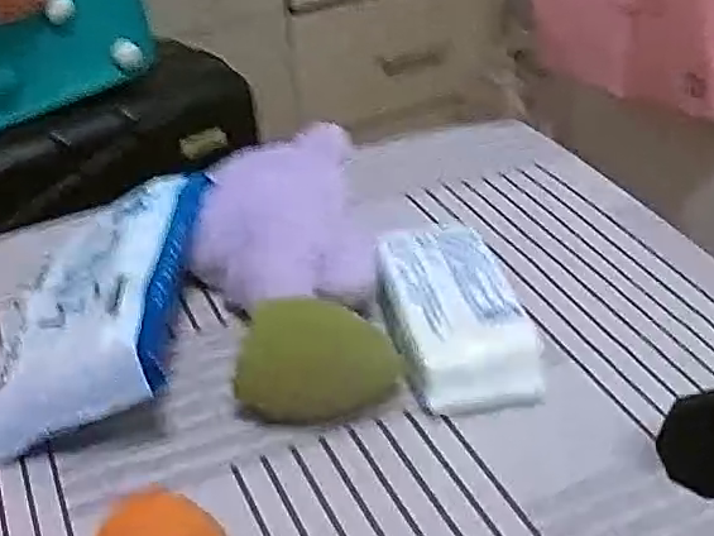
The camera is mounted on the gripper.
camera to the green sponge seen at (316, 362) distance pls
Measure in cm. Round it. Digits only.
29
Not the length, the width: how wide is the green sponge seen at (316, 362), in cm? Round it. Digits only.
5
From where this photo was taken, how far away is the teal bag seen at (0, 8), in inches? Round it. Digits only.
30
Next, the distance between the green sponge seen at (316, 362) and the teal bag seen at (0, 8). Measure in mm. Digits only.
627
